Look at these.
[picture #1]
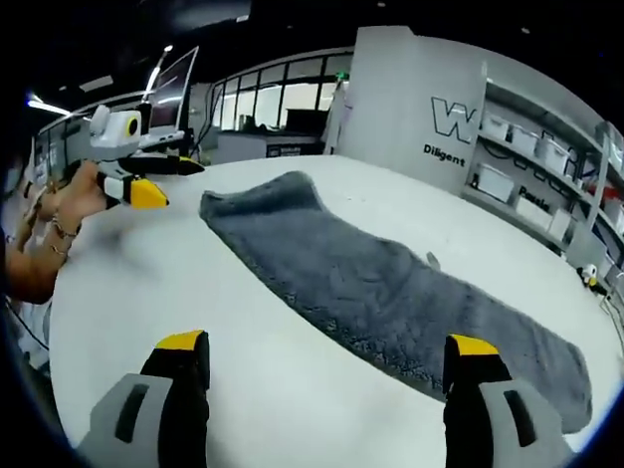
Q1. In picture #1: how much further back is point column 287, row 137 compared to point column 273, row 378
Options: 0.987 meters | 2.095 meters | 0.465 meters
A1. 2.095 meters

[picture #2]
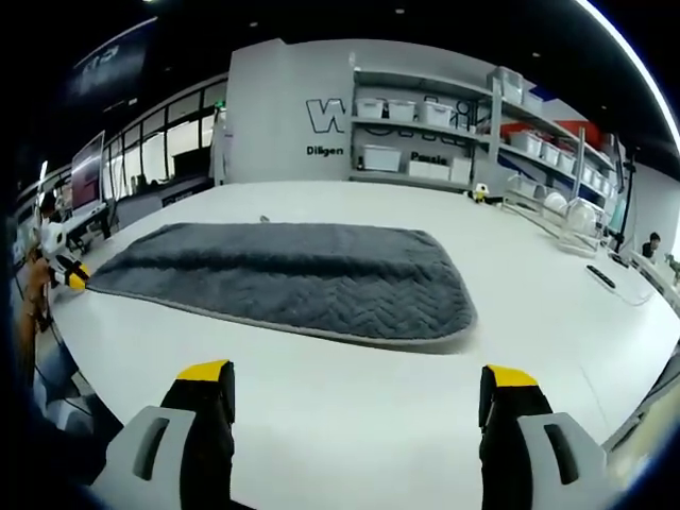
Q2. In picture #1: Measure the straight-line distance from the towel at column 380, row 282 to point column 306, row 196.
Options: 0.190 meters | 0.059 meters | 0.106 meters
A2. 0.190 meters

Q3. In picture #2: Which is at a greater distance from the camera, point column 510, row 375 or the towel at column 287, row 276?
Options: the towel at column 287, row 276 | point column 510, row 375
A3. the towel at column 287, row 276

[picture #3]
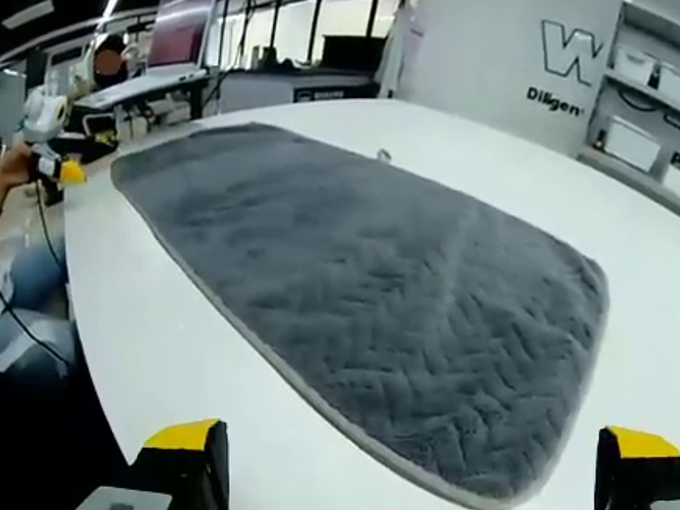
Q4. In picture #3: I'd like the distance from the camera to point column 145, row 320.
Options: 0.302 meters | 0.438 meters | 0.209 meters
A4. 0.209 meters

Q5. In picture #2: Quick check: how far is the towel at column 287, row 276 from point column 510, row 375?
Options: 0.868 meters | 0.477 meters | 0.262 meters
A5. 0.262 meters

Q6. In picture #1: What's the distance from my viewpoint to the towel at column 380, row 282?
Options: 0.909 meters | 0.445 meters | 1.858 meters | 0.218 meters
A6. 0.218 meters

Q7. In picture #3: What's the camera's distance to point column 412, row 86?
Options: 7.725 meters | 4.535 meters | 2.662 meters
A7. 2.662 meters

